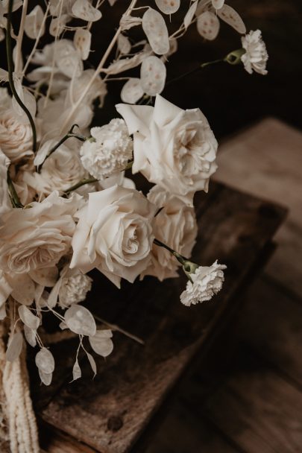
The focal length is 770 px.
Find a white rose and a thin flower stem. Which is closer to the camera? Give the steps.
White rose: pixel (171, 146), depth ~ 63.5 cm
Thin flower stem: pixel (194, 71), depth ~ 76.2 cm
Compare the depths: 63.5 < 76.2
Closer: white rose
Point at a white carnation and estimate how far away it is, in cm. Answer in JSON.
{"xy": [107, 150], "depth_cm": 64.7}
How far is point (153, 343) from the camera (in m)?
0.895
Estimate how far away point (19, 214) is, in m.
0.646
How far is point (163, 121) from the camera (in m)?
0.651
